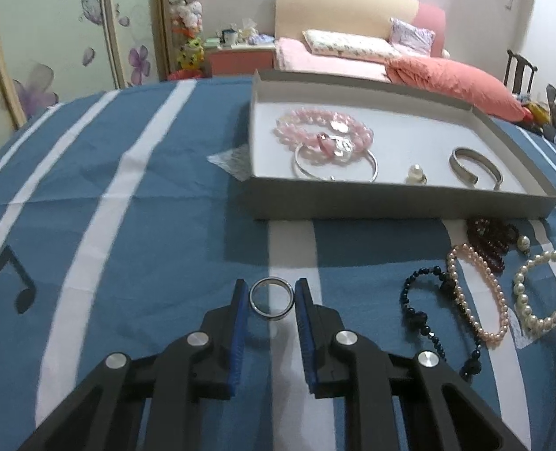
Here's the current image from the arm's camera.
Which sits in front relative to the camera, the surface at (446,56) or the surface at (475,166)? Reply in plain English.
The nearer one is the surface at (475,166).
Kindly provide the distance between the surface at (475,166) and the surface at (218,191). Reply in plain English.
Just about 26.7 centimeters.
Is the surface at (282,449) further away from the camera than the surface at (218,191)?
no
